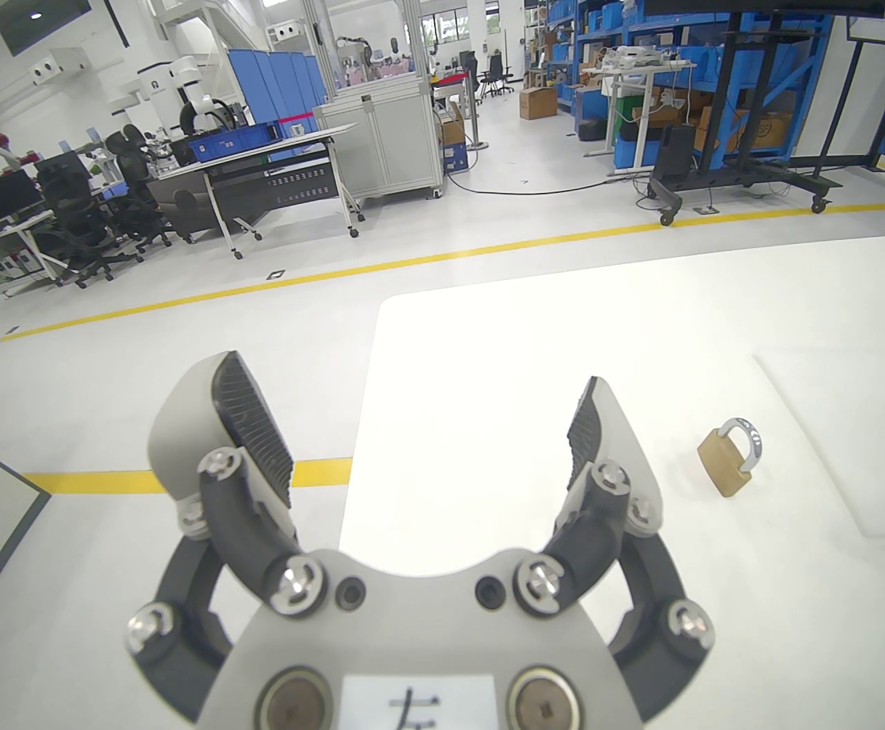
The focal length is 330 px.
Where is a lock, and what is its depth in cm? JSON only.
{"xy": [726, 461], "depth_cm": 24.3}
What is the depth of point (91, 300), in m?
2.713
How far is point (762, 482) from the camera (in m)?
0.249
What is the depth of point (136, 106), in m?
2.967
